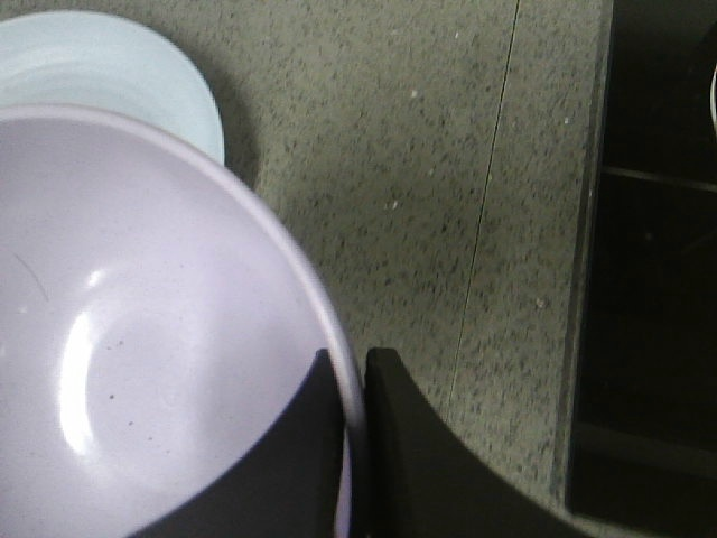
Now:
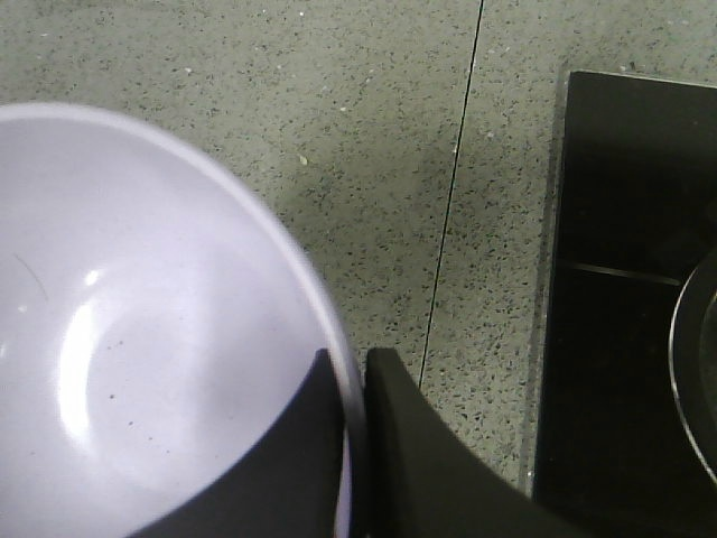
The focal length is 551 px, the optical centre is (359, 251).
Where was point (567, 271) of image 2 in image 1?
[624, 43]
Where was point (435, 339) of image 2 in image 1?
[509, 94]
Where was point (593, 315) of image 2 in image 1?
[646, 74]
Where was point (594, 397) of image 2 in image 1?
[647, 132]
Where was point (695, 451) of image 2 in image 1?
out of view
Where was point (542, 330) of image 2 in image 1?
[602, 87]
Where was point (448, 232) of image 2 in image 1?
[519, 16]
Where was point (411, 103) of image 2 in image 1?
out of view
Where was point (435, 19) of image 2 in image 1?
out of view
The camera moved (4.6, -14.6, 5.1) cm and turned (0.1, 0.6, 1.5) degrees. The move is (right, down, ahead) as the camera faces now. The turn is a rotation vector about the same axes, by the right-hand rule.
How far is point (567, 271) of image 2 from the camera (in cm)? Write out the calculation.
Same point in image 1: (624, 43)
Lens distortion: small
Without the rotation = (624, 43) rotated by (-0.1, -0.6, -1.5) degrees = (611, 38)
Parallax in y = 38 - 271 = -233 px
Pixels from centre = 38 - 251 = -213 px
Depth = (focal length × move down - pixels from centre × move ahead) / parallax = (551 × (-14.6) - (-213) × 5.1) / (-233) = (-8044.6 - (-1086.3)) / (-233) = -6958.3 / (-233) = 29.9 cm
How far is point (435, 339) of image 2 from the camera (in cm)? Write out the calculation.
Same point in image 1: (509, 94)
Lens distortion: small
Without the rotation = (509, 94) rotated by (-0.1, -0.6, -1.5) degrees = (499, 92)
Parallax in y = 92 - 339 = -247 px
Pixels from centre = 92 - 251 = -159 px
Depth = (focal length × move down - pixels from centre × move ahead) / parallax = (551 × (-14.6) - (-159) × 5.1) / (-247) = (-8044.6 - (-810.9)) / (-247) = -7233.7 / (-247) = 29.3 cm
